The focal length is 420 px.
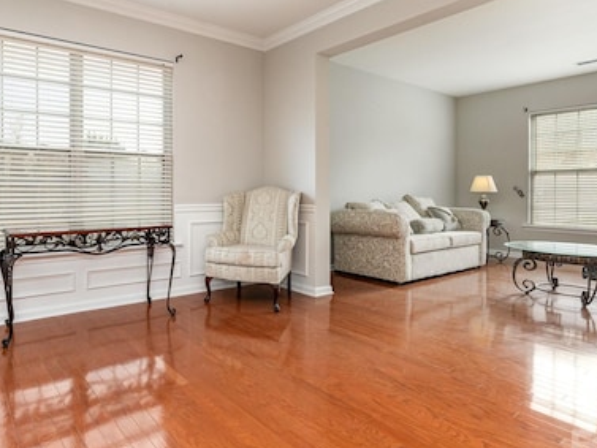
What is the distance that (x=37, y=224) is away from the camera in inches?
124

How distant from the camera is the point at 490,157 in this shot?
769 cm

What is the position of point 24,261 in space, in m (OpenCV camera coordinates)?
(-2.22, 0.31, 3.10)

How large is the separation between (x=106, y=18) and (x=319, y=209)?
2733 mm

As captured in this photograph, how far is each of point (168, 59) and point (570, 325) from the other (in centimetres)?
415

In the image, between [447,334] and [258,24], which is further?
[258,24]

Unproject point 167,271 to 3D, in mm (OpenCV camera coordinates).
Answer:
(-1312, 461, 4020)

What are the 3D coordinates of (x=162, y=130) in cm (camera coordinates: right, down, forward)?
(-135, -92, 389)

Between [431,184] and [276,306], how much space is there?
4.77m

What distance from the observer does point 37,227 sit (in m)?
3.14

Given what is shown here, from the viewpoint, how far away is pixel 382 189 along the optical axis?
669cm

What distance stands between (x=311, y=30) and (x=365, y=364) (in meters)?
3.15

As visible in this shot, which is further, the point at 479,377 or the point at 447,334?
the point at 447,334

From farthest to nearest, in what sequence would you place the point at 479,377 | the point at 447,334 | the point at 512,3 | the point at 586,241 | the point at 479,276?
the point at 586,241
the point at 479,276
the point at 512,3
the point at 447,334
the point at 479,377

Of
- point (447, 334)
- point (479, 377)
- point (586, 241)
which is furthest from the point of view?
point (586, 241)

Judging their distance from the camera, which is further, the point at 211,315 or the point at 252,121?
the point at 252,121

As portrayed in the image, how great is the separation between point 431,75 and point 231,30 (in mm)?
3466

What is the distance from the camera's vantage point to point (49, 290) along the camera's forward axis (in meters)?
3.27

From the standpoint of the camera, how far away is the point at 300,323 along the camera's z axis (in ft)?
11.5

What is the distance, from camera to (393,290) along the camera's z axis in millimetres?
4822

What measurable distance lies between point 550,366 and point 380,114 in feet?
14.6

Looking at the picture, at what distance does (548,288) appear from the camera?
509cm

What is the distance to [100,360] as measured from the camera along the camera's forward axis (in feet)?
8.45
